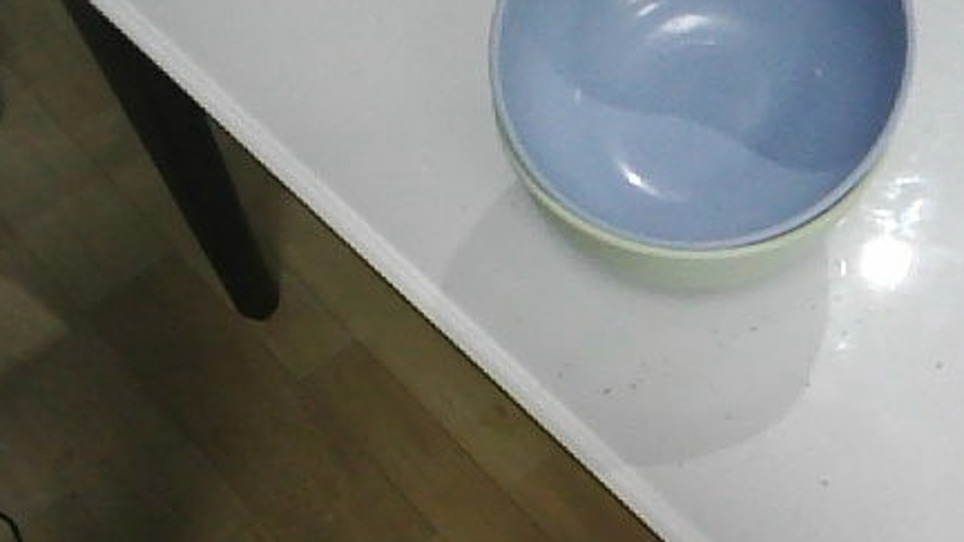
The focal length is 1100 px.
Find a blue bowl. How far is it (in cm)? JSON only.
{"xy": [704, 39], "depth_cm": 40.8}
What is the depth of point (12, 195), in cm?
128.9
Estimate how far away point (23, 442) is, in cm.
115.7
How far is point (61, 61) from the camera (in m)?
1.37
